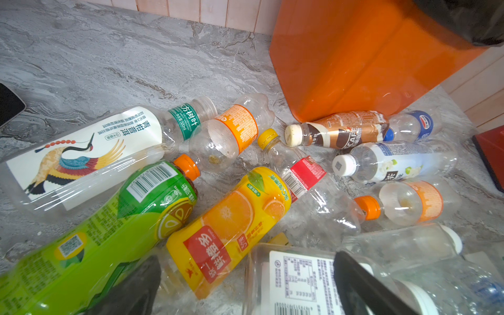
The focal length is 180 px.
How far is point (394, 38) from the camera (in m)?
0.199
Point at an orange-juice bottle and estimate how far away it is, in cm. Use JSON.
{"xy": [207, 248], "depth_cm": 14.8}
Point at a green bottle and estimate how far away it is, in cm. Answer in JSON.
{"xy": [65, 276], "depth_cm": 11.8}
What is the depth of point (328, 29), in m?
0.235
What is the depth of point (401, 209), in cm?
22.9
